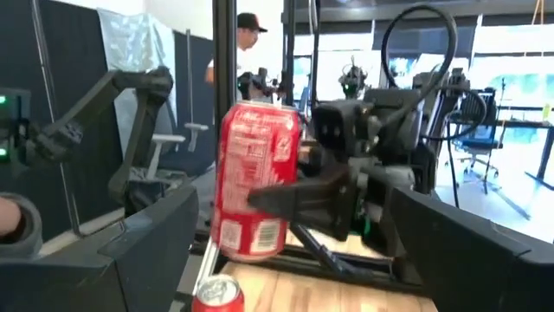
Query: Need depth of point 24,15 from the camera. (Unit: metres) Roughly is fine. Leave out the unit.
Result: 1.78
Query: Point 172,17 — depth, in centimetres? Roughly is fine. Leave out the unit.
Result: 300
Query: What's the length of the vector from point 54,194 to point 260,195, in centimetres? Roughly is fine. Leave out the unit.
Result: 259
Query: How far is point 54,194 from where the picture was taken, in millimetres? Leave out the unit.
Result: 2138
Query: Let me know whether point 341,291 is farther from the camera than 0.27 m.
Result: Yes
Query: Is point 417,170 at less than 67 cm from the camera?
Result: Yes
